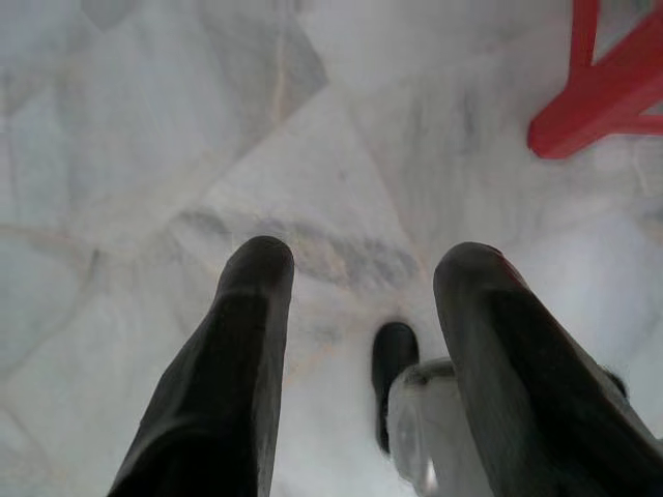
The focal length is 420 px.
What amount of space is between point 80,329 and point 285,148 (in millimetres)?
448

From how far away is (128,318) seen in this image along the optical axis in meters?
0.682

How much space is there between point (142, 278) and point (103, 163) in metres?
0.209

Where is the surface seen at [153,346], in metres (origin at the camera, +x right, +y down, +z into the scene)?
(-0.289, 0.158, 0.676)

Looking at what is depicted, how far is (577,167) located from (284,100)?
0.479 metres

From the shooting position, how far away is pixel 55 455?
2.220ft

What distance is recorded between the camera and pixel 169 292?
0.680 meters

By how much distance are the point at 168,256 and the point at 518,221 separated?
0.560 m

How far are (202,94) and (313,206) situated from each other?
0.883 feet

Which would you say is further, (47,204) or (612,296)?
(47,204)

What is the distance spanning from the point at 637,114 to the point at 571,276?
24.7 cm

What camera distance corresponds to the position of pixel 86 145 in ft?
2.349

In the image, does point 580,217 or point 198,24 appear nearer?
point 580,217

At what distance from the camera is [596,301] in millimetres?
638

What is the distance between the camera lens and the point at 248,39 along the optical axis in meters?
0.706

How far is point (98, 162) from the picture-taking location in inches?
27.89

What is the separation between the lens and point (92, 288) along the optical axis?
690mm

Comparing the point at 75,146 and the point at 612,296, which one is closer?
the point at 612,296

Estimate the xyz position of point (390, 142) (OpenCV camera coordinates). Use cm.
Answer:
(9.0, -17.0, 67.5)

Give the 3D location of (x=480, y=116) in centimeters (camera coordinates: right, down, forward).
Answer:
(23.4, -21.1, 67.1)

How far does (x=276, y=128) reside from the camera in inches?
27.08
